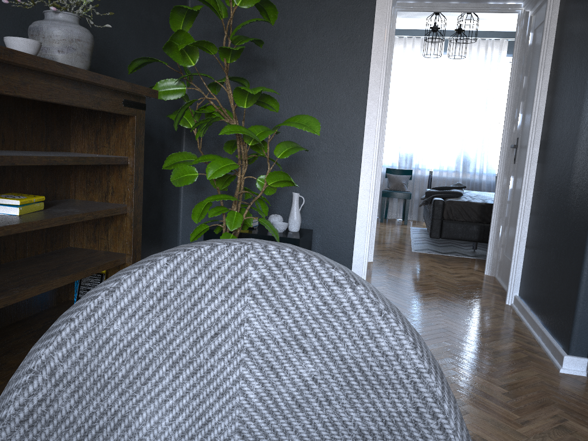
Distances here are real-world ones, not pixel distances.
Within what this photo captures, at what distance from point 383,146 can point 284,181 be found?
215 centimetres

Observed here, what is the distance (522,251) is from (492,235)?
96cm

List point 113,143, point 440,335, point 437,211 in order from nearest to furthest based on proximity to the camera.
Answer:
1. point 113,143
2. point 440,335
3. point 437,211

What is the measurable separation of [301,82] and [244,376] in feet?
10.7

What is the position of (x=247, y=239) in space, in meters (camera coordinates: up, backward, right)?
(-0.01, -0.63, -0.06)

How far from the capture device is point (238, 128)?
8.19 ft

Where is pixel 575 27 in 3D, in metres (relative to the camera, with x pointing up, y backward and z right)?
(1.11, -2.81, 1.55)

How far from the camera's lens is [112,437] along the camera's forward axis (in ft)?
1.80

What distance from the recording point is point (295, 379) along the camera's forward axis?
590 mm

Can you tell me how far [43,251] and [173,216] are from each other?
149 cm

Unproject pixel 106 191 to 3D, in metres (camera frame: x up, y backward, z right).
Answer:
(0.18, -2.50, -0.92)

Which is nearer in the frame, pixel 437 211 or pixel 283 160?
pixel 283 160

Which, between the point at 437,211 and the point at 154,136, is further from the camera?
the point at 437,211

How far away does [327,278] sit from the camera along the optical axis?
59 cm

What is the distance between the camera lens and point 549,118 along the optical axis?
123 inches

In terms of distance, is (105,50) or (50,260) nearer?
(50,260)

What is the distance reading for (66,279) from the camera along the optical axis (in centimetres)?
203

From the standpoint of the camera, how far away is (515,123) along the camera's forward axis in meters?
4.15

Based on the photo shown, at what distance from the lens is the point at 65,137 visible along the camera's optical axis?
247cm

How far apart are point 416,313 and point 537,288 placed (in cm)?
72

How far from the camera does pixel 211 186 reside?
12.7 feet

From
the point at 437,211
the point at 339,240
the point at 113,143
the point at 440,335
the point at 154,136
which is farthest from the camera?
the point at 437,211

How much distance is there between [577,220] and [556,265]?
34 centimetres
